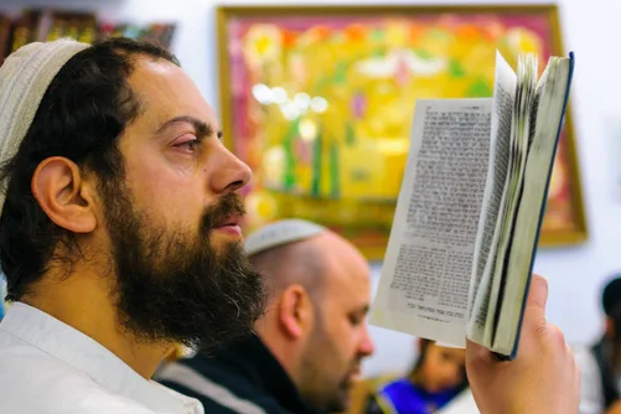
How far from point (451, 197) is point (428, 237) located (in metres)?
0.06

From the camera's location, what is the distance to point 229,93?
327 centimetres

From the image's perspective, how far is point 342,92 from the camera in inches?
131

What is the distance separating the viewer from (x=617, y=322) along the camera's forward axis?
3.06 meters

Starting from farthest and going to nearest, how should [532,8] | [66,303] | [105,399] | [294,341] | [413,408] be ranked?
[532,8], [413,408], [294,341], [66,303], [105,399]

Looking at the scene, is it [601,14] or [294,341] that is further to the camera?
[601,14]

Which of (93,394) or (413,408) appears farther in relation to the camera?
(413,408)

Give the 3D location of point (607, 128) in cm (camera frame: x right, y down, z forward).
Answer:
(134, -35, 359)

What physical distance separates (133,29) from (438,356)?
1.68m

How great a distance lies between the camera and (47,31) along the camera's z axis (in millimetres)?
2860

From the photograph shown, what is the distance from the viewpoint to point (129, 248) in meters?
0.95

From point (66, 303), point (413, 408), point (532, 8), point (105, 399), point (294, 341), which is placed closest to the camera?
point (105, 399)

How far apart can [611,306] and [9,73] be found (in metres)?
2.64

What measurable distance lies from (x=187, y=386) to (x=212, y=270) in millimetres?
667

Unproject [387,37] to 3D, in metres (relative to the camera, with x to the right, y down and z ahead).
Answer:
(0.33, -0.73, 3.44)

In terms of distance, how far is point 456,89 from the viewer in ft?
11.2

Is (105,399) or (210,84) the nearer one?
(105,399)

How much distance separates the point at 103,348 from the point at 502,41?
299cm

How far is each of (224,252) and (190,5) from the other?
8.34 ft

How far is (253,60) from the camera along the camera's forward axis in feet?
10.9

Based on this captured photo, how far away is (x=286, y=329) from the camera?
70.2 inches

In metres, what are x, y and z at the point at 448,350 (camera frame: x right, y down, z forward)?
(0.50, 0.53, 2.90)

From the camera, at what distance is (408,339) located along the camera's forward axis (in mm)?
3282
